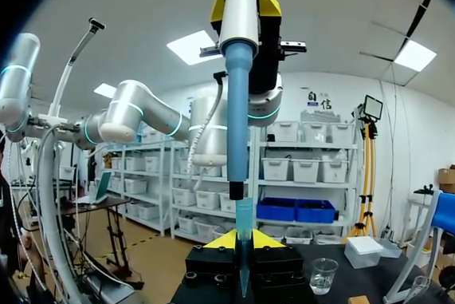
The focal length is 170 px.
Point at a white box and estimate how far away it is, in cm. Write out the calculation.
Position in the image: (304, 167)
Endpoints: (305, 159), (305, 182)
Span in the image = 182 − 159 = 23 px
Actual span ≈ 22.9 cm
Distance from the camera = focal length × actual span ÷ span in the image = 170 × 22.9 ÷ 23 = 169.3 cm
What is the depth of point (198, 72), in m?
2.42
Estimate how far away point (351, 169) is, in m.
1.88
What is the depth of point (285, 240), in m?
1.76
